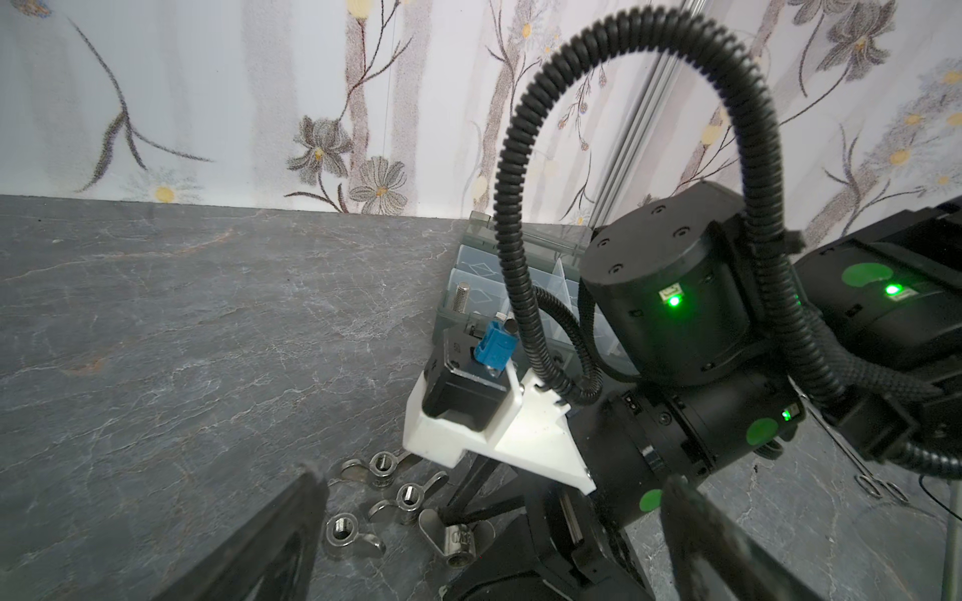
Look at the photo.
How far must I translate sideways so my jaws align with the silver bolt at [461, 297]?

left: 3.0 centimetres

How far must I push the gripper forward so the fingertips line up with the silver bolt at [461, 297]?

26.5 centimetres

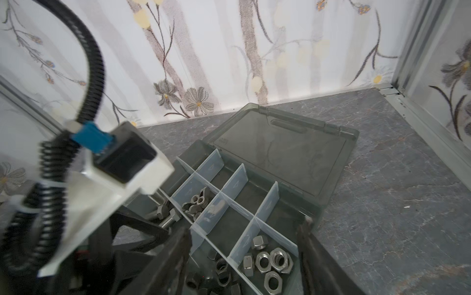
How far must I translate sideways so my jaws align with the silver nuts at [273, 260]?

right: 4.9 centimetres

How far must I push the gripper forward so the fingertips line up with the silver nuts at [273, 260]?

7.9 centimetres

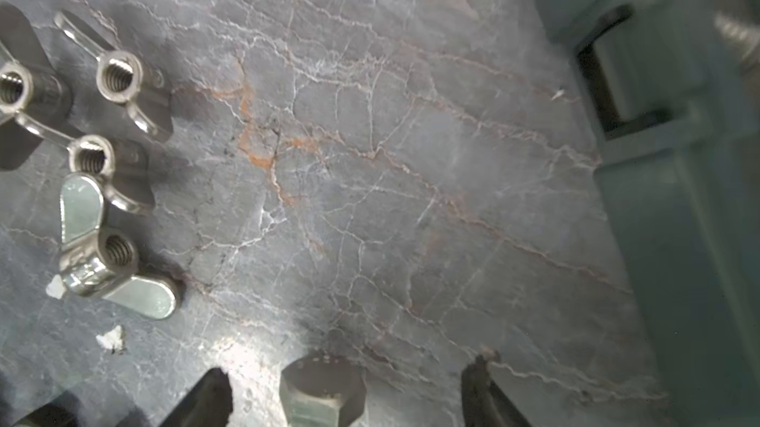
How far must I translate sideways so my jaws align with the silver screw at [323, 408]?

left: 0.4 centimetres

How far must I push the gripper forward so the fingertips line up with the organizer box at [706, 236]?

0.5 centimetres

